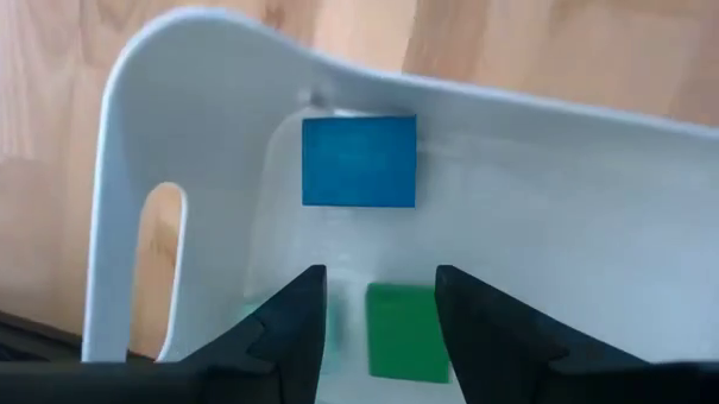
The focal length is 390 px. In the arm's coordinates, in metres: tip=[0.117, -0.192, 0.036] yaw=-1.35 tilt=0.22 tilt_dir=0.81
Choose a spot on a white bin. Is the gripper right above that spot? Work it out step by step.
White bin: pixel (567, 196)
Going straight down, the gripper lands at: (381, 245)
Offset right in the image: about 0.069 m
Offset up in the image: about 0.020 m
Image right, in the arm's axes = (cos(yaw), sin(yaw)) = (cos(-1.35), sin(-1.35)) = (0.219, -0.976)
Image up, in the arm's axes = (-sin(yaw), cos(yaw)) = (0.976, 0.219)
Move = offset right * image right + offset up * image up = 0.069 * (0.219, -0.976) + 0.020 * (0.976, 0.219) = (0.035, -0.063) m
Goal = tip + move = (0.117, -0.192) + (0.035, -0.063) = (0.152, -0.255) m
Distance to move = sqrt(0.035^2 + (-0.063)^2) = 0.072 m
Lined up (within 0.02 m)? 0.072 >= 0.02, so no
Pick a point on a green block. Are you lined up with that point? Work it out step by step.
Green block: pixel (405, 343)
Going straight down, the gripper lands at: (381, 245)
Offset right in the image: about 0.011 m
Offset up in the image: about -0.034 m
Image right, in the arm's axes = (cos(yaw), sin(yaw)) = (cos(-1.35), sin(-1.35)) = (0.219, -0.976)
Image up, in the arm's axes = (-sin(yaw), cos(yaw)) = (0.976, 0.219)
Move = offset right * image right + offset up * image up = 0.011 * (0.219, -0.976) + (-0.034) * (0.976, 0.219) = (-0.031, -0.018) m
Goal = tip + move = (0.117, -0.192) + (-0.031, -0.018) = (0.086, -0.210) m
Distance to move = sqrt((-0.031)^2 + (-0.018)^2) = 0.036 m
Lined up (within 0.02 m)? 0.036 >= 0.02, so no
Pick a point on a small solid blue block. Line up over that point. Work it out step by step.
Small solid blue block: pixel (358, 149)
Going straight down, the gripper lands at: (381, 245)
Offset right in the image: about -0.008 m
Offset up in the image: about 0.038 m
Image right, in the arm's axes = (cos(yaw), sin(yaw)) = (cos(-1.35), sin(-1.35)) = (0.219, -0.976)
Image up, in the arm's axes = (-sin(yaw), cos(yaw)) = (0.976, 0.219)
Move = offset right * image right + offset up * image up = -0.008 * (0.219, -0.976) + 0.038 * (0.976, 0.219) = (0.035, 0.016) m
Goal = tip + move = (0.117, -0.192) + (0.035, 0.016) = (0.152, -0.176) m
Distance to move = sqrt(0.035^2 + 0.016^2) = 0.038 m
Lined up to begin with (within 0.02 m)? 0.038 >= 0.02, so no
